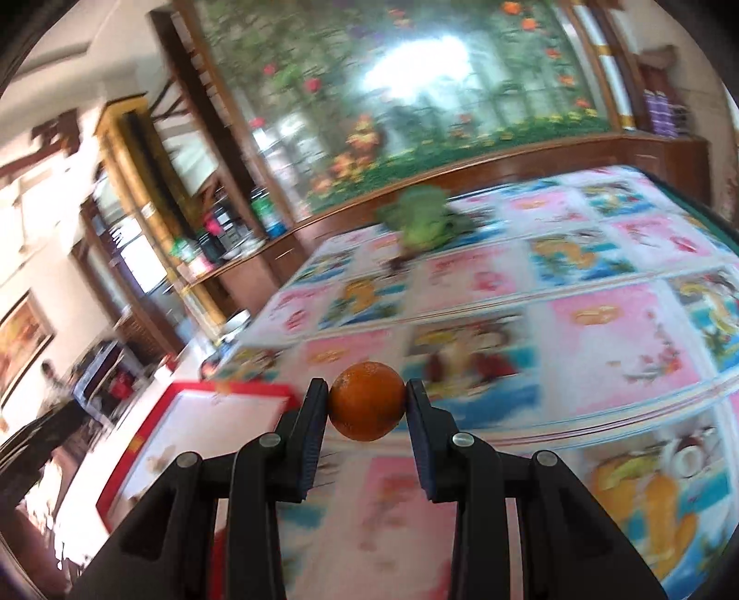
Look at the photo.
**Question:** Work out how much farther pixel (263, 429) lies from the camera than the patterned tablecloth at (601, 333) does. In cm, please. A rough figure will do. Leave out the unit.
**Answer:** 8

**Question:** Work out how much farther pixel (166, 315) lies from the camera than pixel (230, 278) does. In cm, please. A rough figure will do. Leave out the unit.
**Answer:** 135

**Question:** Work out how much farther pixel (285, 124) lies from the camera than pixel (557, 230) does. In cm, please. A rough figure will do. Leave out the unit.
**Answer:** 82

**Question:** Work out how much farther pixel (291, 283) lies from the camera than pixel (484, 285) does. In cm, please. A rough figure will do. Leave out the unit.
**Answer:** 25

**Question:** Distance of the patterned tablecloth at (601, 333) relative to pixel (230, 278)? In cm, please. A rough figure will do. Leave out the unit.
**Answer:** 169

